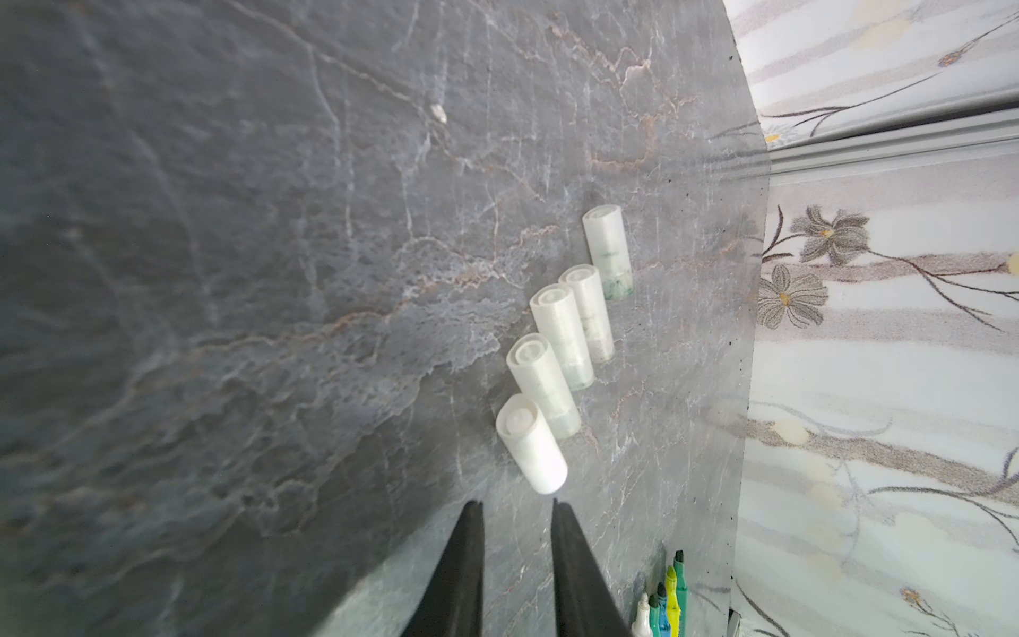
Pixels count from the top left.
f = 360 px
To pick up the frosted white pen cap at (x=521, y=428), how wide is it across? [cm] Number only.
1.4
Longest side of the frosted white pen cap at (x=521, y=428) — how long? [cm] Number only.
3.4
Please compute the straight-line distance between the frosted white pen cap at (x=521, y=428) and the yellow highlighter at (x=670, y=574). [cm] Number only.
23.8
Which sits closer to the camera, the frosted white pen cap at (x=521, y=428) or the yellow highlighter at (x=670, y=574), in this frame?
frosted white pen cap
